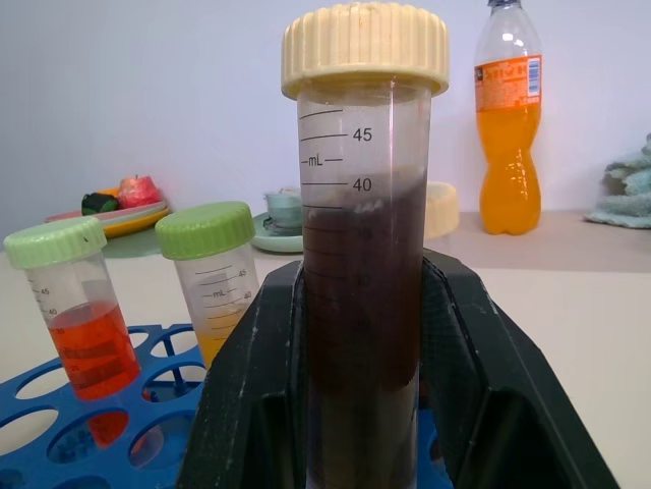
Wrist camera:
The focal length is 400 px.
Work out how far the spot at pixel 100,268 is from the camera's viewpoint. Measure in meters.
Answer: 0.166 meters.
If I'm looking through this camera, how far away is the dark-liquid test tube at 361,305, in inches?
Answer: 3.1 inches.
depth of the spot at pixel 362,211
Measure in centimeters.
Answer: 7.5 centimeters.
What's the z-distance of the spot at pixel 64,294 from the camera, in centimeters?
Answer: 15.7 centimeters.
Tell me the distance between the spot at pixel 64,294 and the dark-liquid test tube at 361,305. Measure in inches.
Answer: 5.3 inches.
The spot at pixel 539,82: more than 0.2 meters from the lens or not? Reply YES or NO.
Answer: YES.
